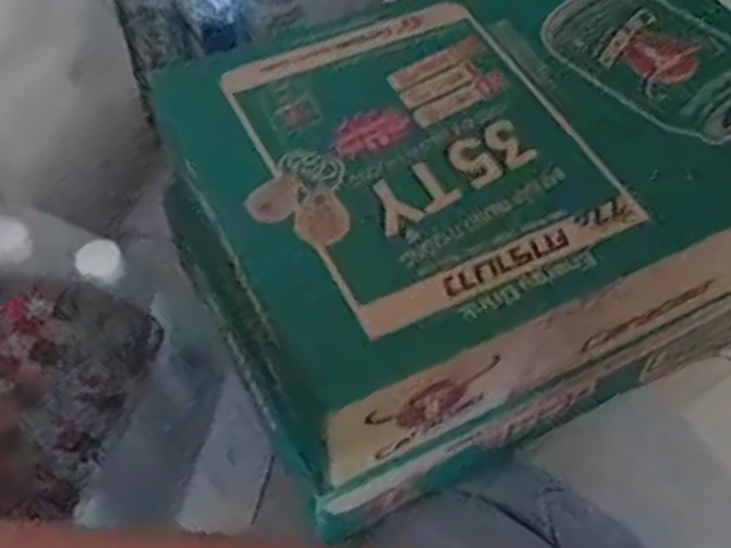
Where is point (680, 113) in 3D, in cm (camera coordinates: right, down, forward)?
(20.3, -10.3, 53.8)

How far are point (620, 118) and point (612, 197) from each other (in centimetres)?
8.4

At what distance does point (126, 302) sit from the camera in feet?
1.788

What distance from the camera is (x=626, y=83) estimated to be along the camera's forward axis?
0.551 metres

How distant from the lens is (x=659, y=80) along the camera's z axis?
562 millimetres

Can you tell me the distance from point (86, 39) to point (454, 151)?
0.390m

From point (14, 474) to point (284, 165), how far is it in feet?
0.751

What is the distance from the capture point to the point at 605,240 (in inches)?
18.99

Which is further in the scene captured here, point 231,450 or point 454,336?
point 231,450

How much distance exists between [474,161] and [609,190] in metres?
0.084

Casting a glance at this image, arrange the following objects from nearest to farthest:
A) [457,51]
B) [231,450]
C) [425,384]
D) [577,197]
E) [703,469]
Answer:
[425,384]
[577,197]
[457,51]
[231,450]
[703,469]

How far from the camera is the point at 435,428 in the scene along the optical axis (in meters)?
0.508

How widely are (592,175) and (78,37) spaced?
18.25 inches

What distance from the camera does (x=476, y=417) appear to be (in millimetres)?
524

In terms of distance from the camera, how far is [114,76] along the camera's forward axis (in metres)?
0.792

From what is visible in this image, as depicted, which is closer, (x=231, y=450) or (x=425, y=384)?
(x=425, y=384)

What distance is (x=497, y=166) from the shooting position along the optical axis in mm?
517

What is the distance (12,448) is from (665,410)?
1.872ft

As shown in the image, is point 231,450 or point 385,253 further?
point 231,450

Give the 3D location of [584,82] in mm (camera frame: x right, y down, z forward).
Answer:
(149, -130, 569)

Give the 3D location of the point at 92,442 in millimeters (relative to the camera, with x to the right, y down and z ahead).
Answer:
(-157, 97, 497)

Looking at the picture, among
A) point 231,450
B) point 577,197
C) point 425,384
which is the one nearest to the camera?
point 425,384

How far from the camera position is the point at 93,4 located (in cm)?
74.0
